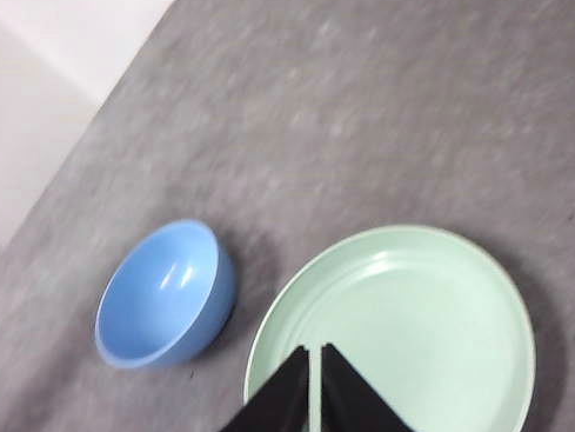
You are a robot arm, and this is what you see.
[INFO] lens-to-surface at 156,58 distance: 87.9 centimetres
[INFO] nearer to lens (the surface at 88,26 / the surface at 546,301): The surface at 546,301
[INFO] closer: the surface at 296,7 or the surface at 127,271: The surface at 127,271
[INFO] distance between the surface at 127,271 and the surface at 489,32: 39.9 centimetres
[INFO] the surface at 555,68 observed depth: 41.0 centimetres
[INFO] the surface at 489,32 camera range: 47.3 centimetres
